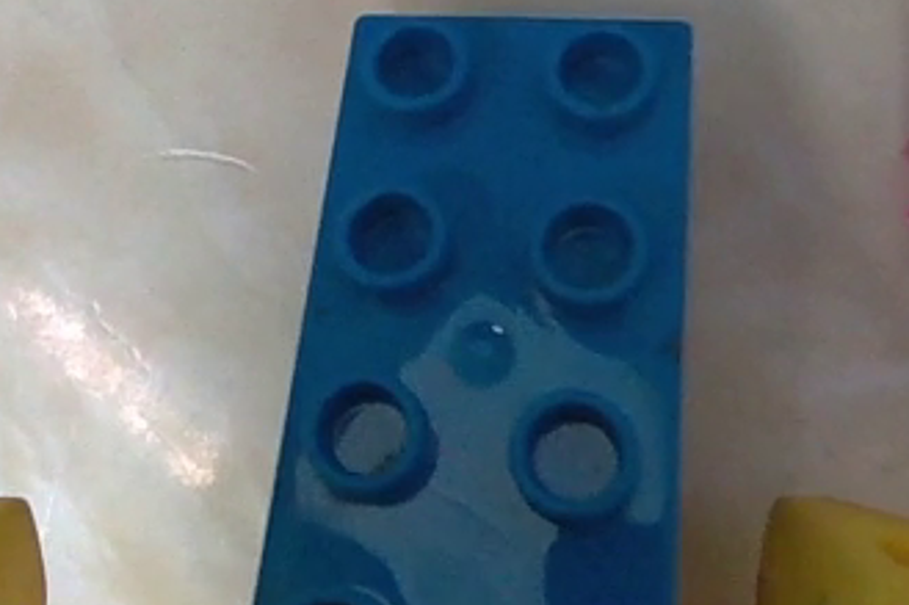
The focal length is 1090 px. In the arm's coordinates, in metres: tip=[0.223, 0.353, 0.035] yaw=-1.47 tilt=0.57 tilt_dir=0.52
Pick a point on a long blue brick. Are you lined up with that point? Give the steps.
Long blue brick: at (476, 413)
Spot straight below the gripper: (403, 554)
Gap right in the picture ≈ 0.008 m
Gap up in the picture ≈ 0.014 m
Picture right, in the arm's axes = (cos(yaw), sin(yaw)) = (cos(-1.47), sin(-1.47)) = (0.101, -0.995)
Picture up, in the arm's axes = (-sin(yaw), cos(yaw)) = (0.995, 0.101)
Move = gap right × picture right + gap up × picture up = 0.008 × (0.101, -0.995) + 0.014 × (0.995, 0.101) = (0.015, -0.007) m
Target = tip + move = (0.223, 0.353) + (0.015, -0.007) = (0.238, 0.346) m
Distance to move = √(0.015² + (-0.007)²) = 0.017 m
Lined up (within 0.02 m)? 0.017 < 0.02, so yes
